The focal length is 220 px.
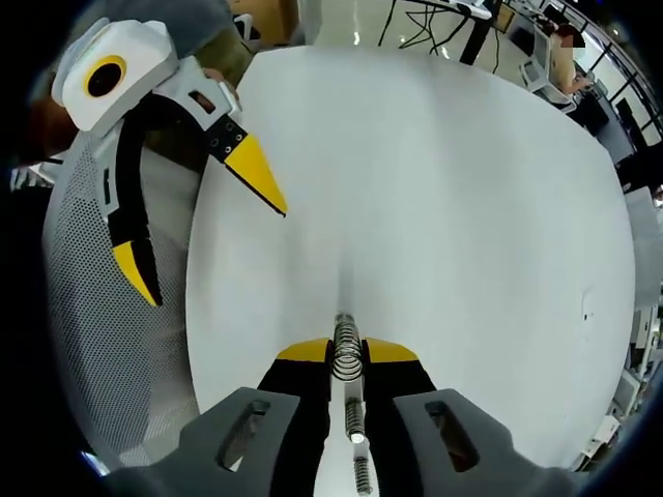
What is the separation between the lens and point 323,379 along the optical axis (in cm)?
6.8

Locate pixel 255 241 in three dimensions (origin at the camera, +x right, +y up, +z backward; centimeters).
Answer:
(-8.1, 0.1, -20.0)

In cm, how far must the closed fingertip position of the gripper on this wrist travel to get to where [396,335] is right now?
7.5

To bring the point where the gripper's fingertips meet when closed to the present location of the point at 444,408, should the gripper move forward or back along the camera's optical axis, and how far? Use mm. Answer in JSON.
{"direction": "back", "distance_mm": 80}

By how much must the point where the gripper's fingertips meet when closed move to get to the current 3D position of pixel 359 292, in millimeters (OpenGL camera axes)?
(14, 18, -64)

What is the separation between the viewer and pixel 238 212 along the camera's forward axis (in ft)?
0.677

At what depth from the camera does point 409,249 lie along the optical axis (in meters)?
0.197

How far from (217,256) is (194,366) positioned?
12.9cm

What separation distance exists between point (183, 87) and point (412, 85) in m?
0.293

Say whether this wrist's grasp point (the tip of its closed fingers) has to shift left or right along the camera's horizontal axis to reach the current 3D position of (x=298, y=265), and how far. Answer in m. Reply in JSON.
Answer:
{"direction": "left", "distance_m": 0.041}

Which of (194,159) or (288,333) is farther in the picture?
(194,159)

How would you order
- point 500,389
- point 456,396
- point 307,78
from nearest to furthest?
point 456,396 → point 500,389 → point 307,78

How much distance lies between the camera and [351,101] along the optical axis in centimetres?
23.6

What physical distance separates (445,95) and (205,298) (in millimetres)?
407

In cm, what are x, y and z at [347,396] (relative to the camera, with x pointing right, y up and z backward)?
(0.7, -14.2, -16.8)

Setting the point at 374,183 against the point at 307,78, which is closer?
the point at 374,183

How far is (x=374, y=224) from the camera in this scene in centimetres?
20.2

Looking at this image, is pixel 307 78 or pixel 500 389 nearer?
pixel 500 389

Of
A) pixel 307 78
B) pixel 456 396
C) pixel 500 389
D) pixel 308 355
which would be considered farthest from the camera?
pixel 307 78

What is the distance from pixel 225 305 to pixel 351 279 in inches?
4.96

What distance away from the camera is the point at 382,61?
0.853 feet

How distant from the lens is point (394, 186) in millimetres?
210

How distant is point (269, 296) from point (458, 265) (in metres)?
0.182

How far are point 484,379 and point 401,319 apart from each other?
13.2cm

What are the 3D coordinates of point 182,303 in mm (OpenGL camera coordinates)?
(-183, -71, -201)

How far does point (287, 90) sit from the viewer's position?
24.4 centimetres

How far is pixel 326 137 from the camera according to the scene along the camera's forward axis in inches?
8.80
